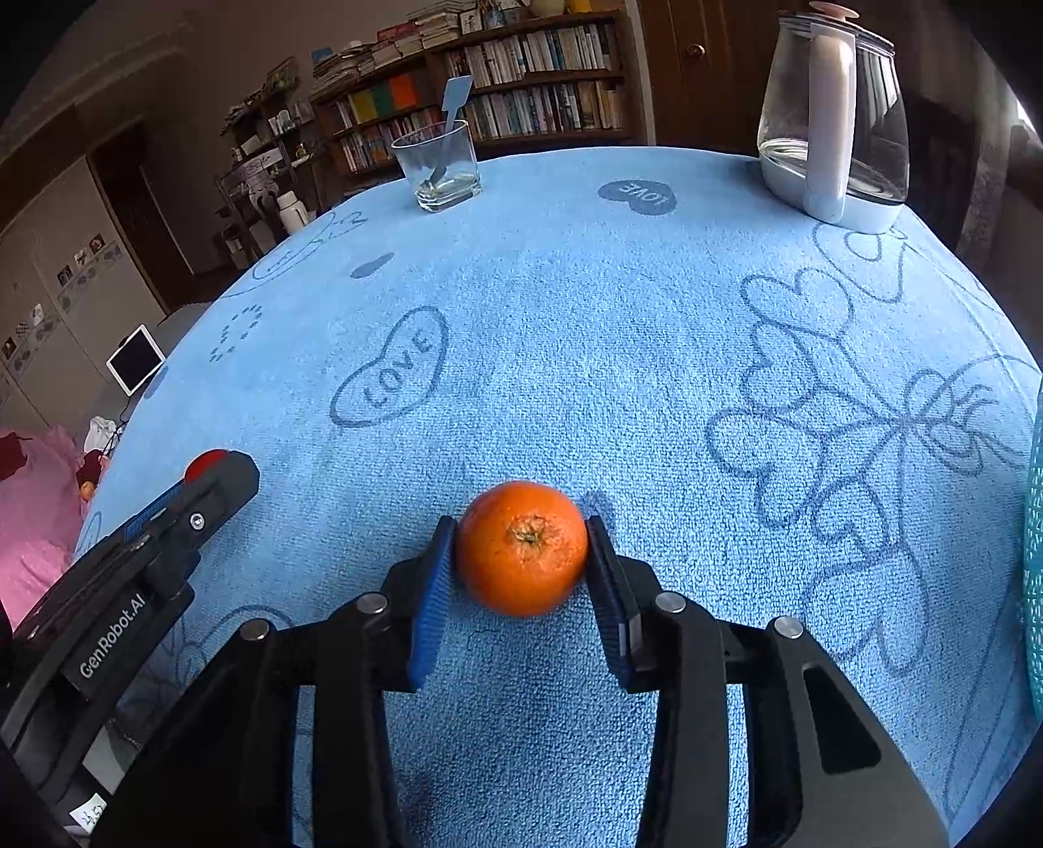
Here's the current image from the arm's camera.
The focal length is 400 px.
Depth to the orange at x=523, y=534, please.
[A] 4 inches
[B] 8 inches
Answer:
A
